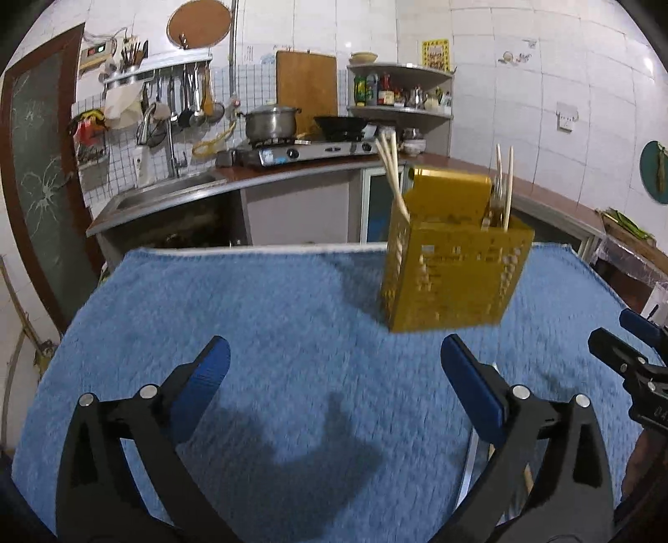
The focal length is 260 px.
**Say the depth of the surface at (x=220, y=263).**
The depth at the surface at (x=220, y=263) is 15.3 inches.

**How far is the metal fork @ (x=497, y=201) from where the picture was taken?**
The z-distance from the camera to the metal fork @ (x=497, y=201) is 10.3 inches.

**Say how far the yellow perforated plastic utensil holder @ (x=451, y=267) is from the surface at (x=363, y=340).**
Going straight from the yellow perforated plastic utensil holder @ (x=451, y=267) to the surface at (x=363, y=340) covers 4.6 inches.

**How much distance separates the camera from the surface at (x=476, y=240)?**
In camera coordinates, the surface at (x=476, y=240) has a depth of 8.5 inches.

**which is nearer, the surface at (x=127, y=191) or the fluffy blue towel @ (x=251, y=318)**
Of the surface at (x=127, y=191) and the fluffy blue towel @ (x=251, y=318), the shallower in depth is the fluffy blue towel @ (x=251, y=318).

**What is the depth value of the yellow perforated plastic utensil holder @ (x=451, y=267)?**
From the viewpoint of this photo, the yellow perforated plastic utensil holder @ (x=451, y=267) is 9.1 inches away.

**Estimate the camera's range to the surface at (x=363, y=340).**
Seen from the camera, the surface at (x=363, y=340) lies at a depth of 10.5 inches.

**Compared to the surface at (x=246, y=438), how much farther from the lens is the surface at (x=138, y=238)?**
Relative to the surface at (x=246, y=438), the surface at (x=138, y=238) is further back by 24.1 inches.

